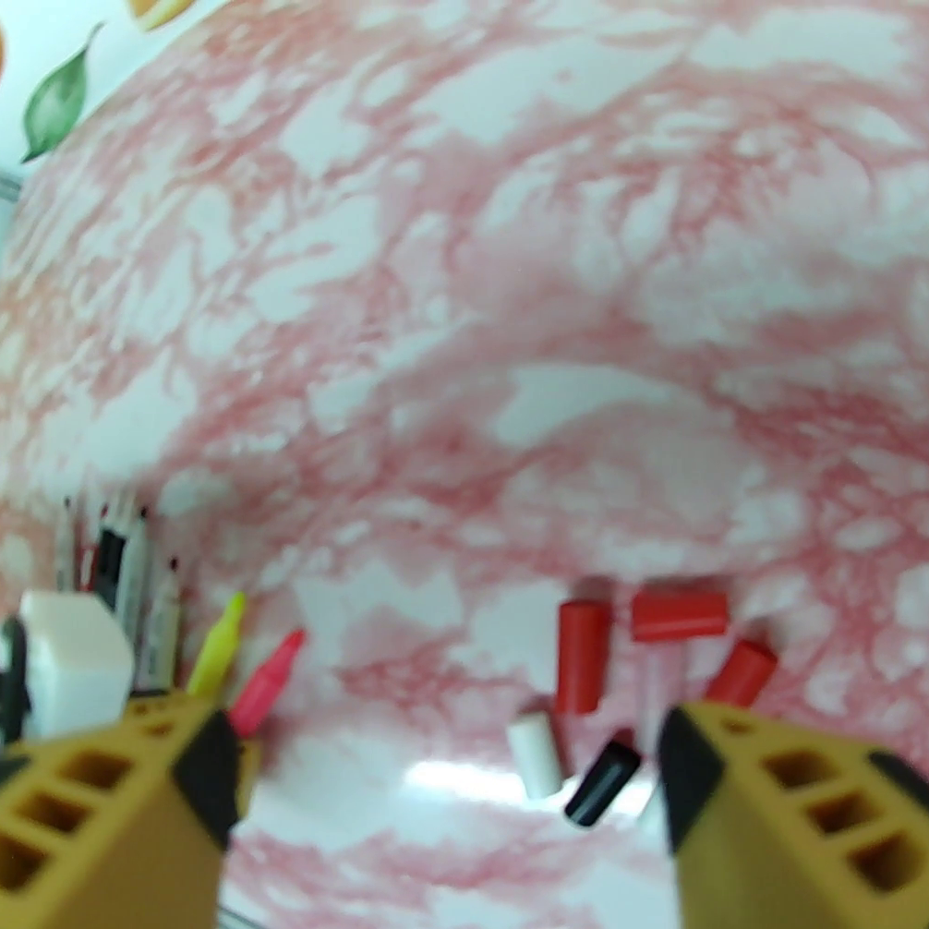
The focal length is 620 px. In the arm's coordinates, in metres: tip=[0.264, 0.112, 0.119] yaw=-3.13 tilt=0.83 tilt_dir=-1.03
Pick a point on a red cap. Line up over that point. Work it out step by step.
Red cap: at (582, 656)
Spot straight below the gripper: (630, 655)
Error right in the image: about -0.013 m
Error up in the image: about 0.002 m
Image right, in the arm's axes = (cos(yaw), sin(yaw)) = (cos(-3.13), sin(-3.13)) = (-1.000, -0.012)
Image up, in the arm's axes = (-sin(yaw), cos(yaw)) = (0.012, -1.000)
Move = error right * image right + error up * image up = -0.013 * (-1.000, -0.012) + 0.002 * (0.012, -1.000) = (0.013, -0.002) m
New position = tip + move = (0.264, 0.112) + (0.013, -0.002) = (0.277, 0.110) m
Length of the move = sqrt(0.013^2 + (-0.002)^2) = 0.013 m
Lined up to begin with (within 0.02 m)? 0.013 < 0.02, so yes
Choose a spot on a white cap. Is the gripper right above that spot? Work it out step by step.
White cap: at (536, 753)
Spot straight below the gripper: (630, 655)
Error right in the image: about -0.030 m
Error up in the image: about -0.034 m
Image right, in the arm's axes = (cos(yaw), sin(yaw)) = (cos(-3.13), sin(-3.13)) = (-1.000, -0.012)
Image up, in the arm's axes = (-sin(yaw), cos(yaw)) = (0.012, -1.000)
Move = error right * image right + error up * image up = -0.030 * (-1.000, -0.012) + (-0.034) * (0.012, -1.000) = (0.030, 0.034) m
New position = tip + move = (0.264, 0.112) + (0.030, 0.034) = (0.294, 0.146) m
Length of the move = sqrt(0.030^2 + 0.034^2) = 0.045 m
Lined up (within 0.02 m)? 0.045 >= 0.02, so no
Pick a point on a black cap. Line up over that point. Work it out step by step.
Black cap: at (603, 783)
Spot straight below the gripper: (630, 655)
Error right in the image: about -0.006 m
Error up in the image: about -0.044 m
Image right, in the arm's axes = (cos(yaw), sin(yaw)) = (cos(-3.13), sin(-3.13)) = (-1.000, -0.012)
Image up, in the arm's axes = (-sin(yaw), cos(yaw)) = (0.012, -1.000)
Move = error right * image right + error up * image up = -0.006 * (-1.000, -0.012) + (-0.044) * (0.012, -1.000) = (0.005, 0.044) m
New position = tip + move = (0.264, 0.112) + (0.005, 0.044) = (0.269, 0.156) m
Length of the move = sqrt(0.005^2 + 0.044^2) = 0.044 m
Lined up to begin with (within 0.02 m)? 0.044 >= 0.02, so no
